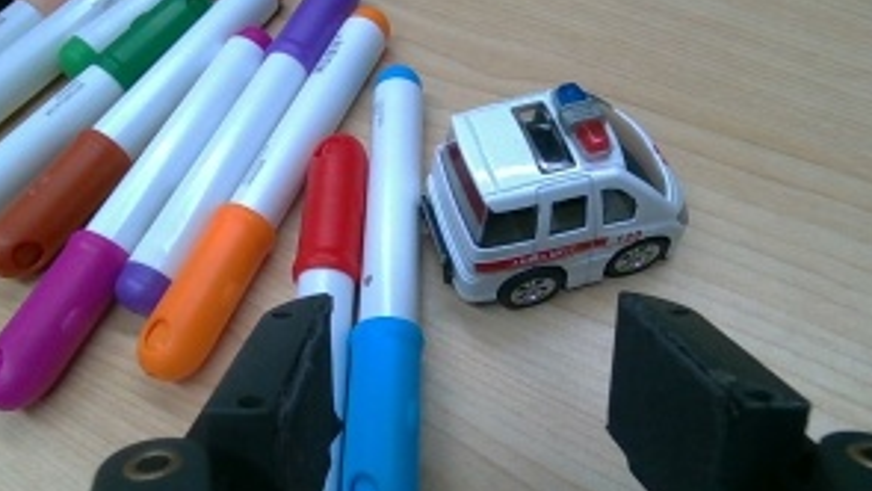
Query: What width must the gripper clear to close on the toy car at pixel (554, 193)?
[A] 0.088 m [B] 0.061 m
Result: B
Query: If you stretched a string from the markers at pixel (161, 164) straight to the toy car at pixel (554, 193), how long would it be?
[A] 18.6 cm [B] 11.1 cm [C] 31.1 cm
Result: B
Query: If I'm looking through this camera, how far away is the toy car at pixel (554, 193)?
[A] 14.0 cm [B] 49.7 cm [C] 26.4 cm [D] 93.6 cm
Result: A
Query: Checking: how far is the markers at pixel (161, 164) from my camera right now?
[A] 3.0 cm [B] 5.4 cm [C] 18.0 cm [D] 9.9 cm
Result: C
